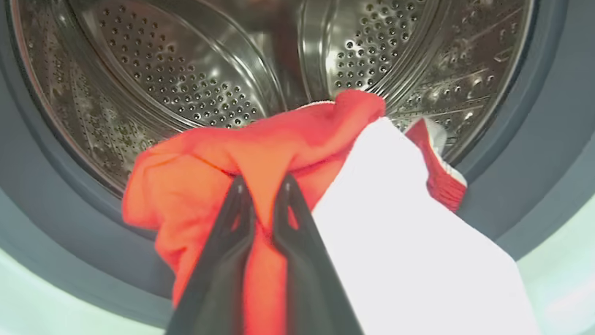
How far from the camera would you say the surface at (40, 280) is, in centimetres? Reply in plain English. The surface at (40, 280) has a depth from the camera of 19.2 centimetres.
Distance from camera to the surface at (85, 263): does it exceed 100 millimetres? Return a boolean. True
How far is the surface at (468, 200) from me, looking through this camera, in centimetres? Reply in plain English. The surface at (468, 200) appears at a camera distance of 22.3 centimetres.
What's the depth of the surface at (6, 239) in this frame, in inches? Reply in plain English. Along the camera's viewing axis, the surface at (6, 239) is 6.6 inches out.
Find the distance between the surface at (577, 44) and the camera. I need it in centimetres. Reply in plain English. The surface at (577, 44) is at a depth of 16.0 centimetres.
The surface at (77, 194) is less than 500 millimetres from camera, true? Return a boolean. True
